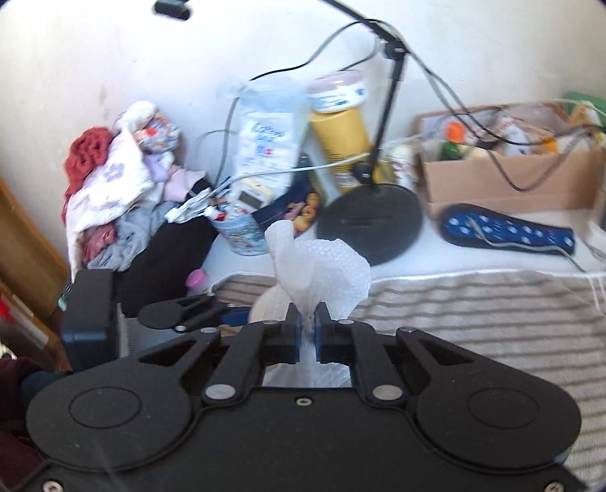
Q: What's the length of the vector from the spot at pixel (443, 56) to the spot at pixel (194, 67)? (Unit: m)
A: Looks like 0.488 m.
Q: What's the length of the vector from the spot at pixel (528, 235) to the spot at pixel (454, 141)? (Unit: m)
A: Looks like 0.151 m.
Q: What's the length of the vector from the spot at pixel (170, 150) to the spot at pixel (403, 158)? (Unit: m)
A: Looks like 0.516 m.
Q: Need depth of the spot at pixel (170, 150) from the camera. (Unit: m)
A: Its depth is about 0.588 m.
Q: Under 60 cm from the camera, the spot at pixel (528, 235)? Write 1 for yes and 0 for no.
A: 1
